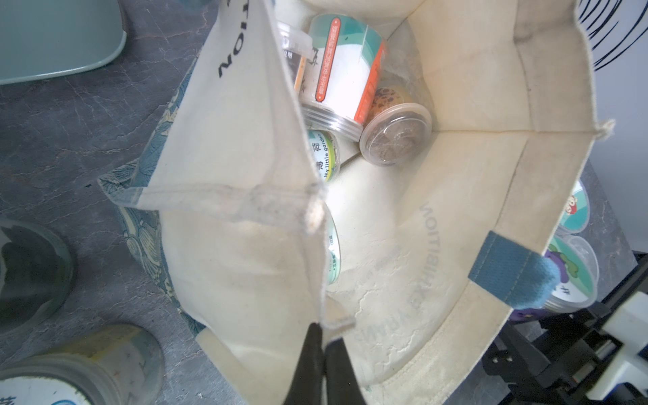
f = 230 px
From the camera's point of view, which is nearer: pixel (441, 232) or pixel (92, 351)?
pixel (92, 351)

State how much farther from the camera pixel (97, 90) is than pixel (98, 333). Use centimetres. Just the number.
5.3

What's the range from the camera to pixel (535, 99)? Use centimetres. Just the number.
15.3

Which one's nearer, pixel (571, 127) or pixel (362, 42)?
pixel (571, 127)

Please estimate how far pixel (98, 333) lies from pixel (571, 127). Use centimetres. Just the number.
35.6

